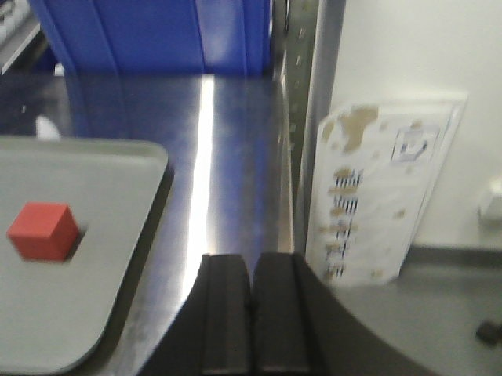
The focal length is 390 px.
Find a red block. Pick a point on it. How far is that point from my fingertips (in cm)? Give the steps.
Where the fingertips would meet: pixel (251, 270), depth ≈ 12.0 cm
Red block: pixel (42, 233), depth ≈ 29.0 cm
Ahead = object depth - fingertip depth = 29.0 - 12.0 = 17.0 cm
Right of the fingertips ≈ -15.6 cm
Down from the fingertips ≈ 1.4 cm
Distance = sqrt(ahead^2 + right^2 + down^2) = sqrt(17.0^2 + (-15.6)^2 + 1.4^2) = 23.1 cm
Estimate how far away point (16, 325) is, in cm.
27.4
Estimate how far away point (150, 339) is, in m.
0.272
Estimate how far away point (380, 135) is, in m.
0.848
